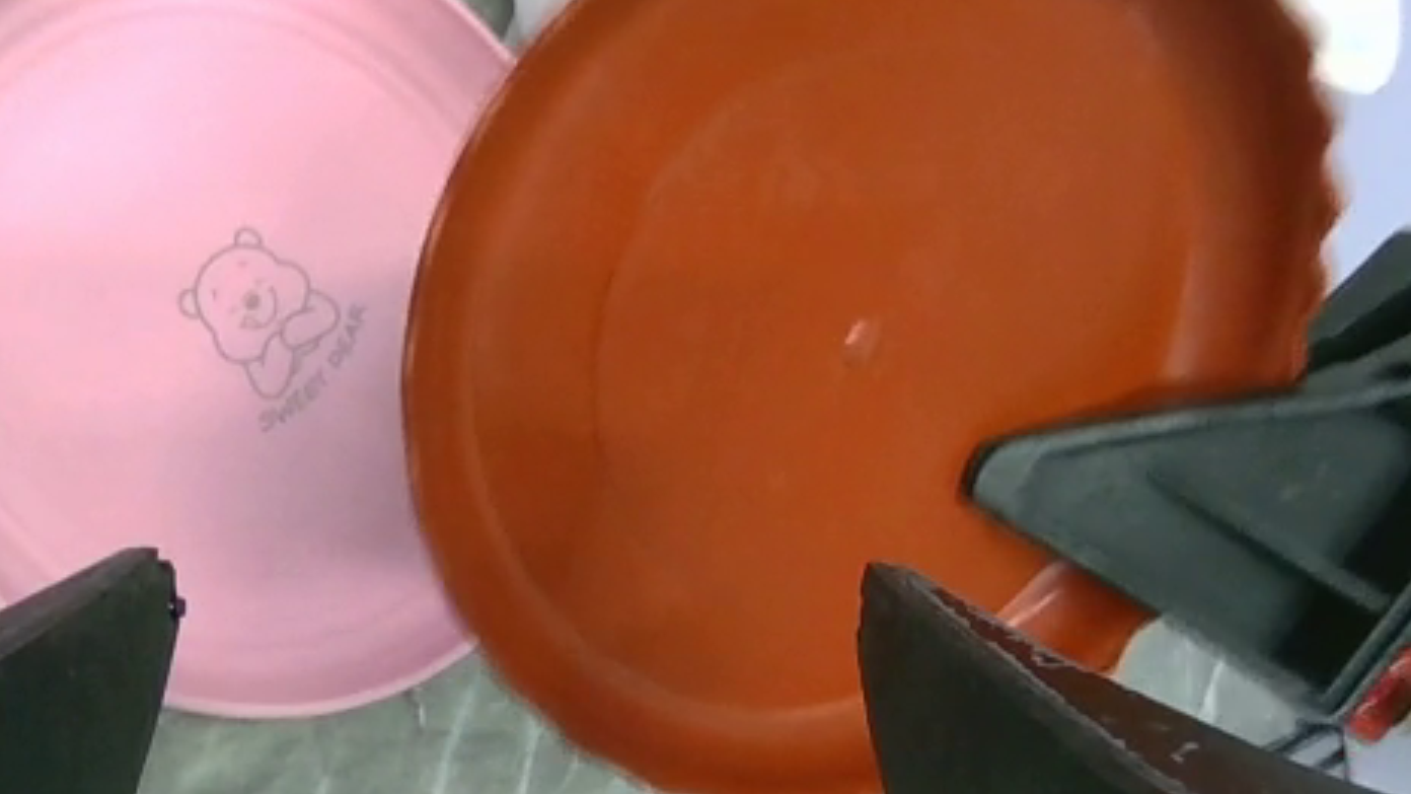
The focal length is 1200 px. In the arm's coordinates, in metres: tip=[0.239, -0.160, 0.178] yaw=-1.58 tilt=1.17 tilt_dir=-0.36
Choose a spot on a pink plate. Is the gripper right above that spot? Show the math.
Pink plate: at (150, 147)
Spot straight below the gripper: (83, 604)
Error right in the image: about 0.007 m
Error up in the image: about 0.114 m
Image right, in the arm's axes = (cos(yaw), sin(yaw)) = (cos(-1.58), sin(-1.58)) = (-0.009, -1.000)
Image up, in the arm's axes = (-sin(yaw), cos(yaw)) = (1.000, -0.009)
Move = error right * image right + error up * image up = 0.007 * (-0.009, -1.000) + 0.114 * (1.000, -0.009) = (0.114, -0.008) m
Target = tip + move = (0.239, -0.160) + (0.114, -0.008) = (0.353, -0.168) m
Distance to move = sqrt(0.114^2 + (-0.008)^2) = 0.114 m
Lined up (within 0.02 m)? 0.114 >= 0.02, so no
